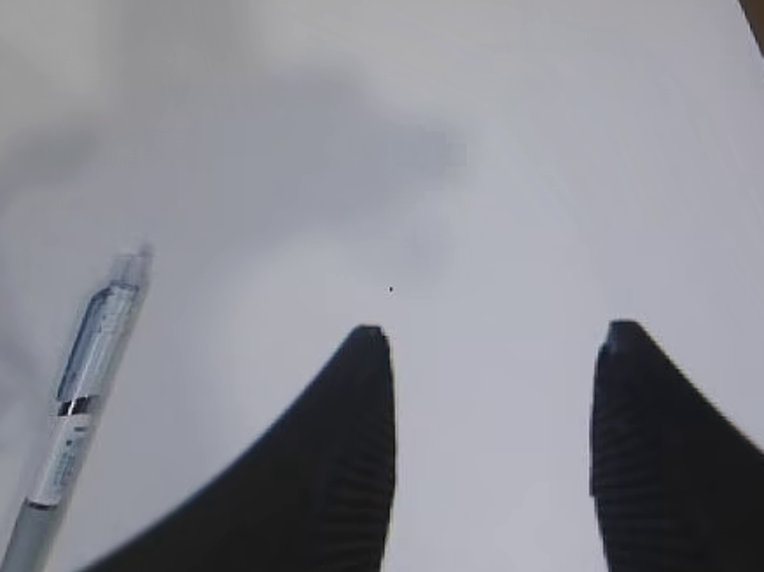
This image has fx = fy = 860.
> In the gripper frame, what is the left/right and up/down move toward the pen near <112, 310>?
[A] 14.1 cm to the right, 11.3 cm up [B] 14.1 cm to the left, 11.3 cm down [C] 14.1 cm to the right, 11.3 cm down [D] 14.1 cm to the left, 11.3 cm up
B
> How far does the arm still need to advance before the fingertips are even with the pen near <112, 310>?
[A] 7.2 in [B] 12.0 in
A
